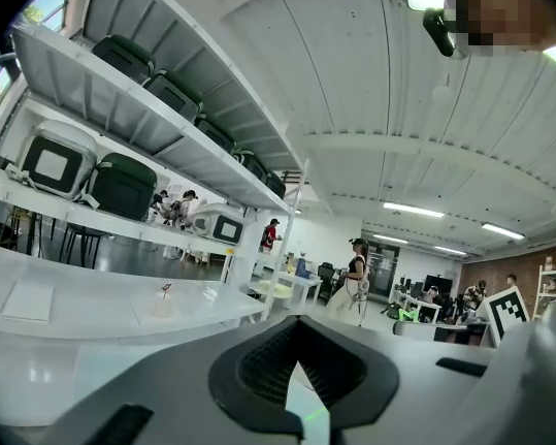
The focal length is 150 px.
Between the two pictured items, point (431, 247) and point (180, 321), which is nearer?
point (180, 321)

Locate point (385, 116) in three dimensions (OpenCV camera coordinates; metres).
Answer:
(1.257, -1.341, 1.456)

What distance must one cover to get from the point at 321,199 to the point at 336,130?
2.04 metres

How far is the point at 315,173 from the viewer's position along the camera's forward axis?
3.09 meters

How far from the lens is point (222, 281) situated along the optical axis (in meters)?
1.54

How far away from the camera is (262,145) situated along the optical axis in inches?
49.96

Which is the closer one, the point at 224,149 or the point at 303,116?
the point at 224,149

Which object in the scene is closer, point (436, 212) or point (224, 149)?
point (224, 149)

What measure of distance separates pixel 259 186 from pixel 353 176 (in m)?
2.64

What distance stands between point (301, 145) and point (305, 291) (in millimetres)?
2268

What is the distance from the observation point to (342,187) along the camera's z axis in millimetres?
3477

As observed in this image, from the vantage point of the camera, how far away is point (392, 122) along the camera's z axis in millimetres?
1477

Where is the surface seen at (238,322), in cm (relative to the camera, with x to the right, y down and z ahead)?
(-47.2, 112.8, 155.7)

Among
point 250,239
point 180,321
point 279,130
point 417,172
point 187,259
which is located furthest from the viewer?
point 187,259

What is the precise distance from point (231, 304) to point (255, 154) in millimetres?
1066

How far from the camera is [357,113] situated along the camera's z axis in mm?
1611

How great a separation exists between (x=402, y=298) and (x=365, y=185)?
4101 millimetres

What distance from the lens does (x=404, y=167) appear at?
6.644 feet

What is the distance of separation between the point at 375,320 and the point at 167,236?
4431 mm

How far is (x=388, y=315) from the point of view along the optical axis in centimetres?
341.2

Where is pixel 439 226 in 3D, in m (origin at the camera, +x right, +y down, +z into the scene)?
(4.493, 0.007, 3.025)

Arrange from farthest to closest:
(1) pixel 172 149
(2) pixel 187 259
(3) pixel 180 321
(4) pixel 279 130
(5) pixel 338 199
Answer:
(5) pixel 338 199
(2) pixel 187 259
(4) pixel 279 130
(1) pixel 172 149
(3) pixel 180 321

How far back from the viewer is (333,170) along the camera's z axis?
9.865 ft
